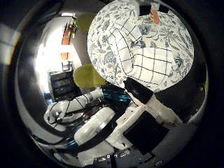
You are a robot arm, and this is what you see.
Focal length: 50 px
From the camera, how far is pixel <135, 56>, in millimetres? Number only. 206
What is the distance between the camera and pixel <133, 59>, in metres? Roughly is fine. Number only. 0.23
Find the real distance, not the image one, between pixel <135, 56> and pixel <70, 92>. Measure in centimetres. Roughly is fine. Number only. 400
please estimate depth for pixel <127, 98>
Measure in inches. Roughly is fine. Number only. 17
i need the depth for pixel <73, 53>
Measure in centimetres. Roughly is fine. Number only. 280
